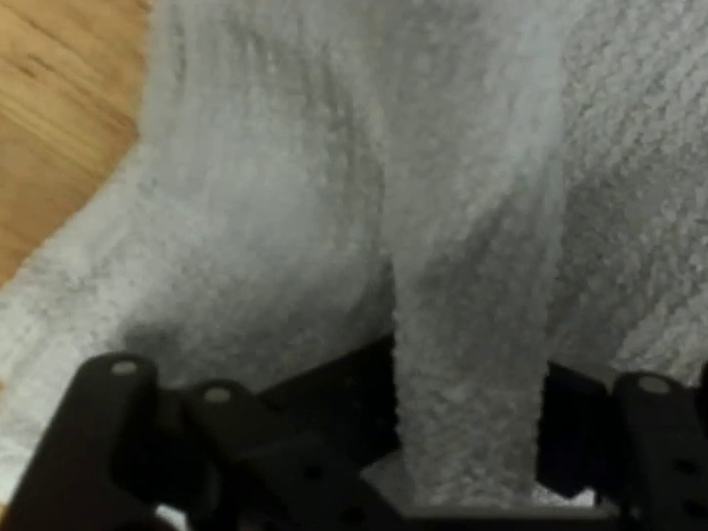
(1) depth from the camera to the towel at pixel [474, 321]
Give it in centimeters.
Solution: Roughly 13.9 cm from the viewpoint.
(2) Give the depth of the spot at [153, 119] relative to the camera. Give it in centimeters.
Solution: Somewhere near 14.5 cm.
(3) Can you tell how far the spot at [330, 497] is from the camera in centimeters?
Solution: 9.0 cm from the camera.
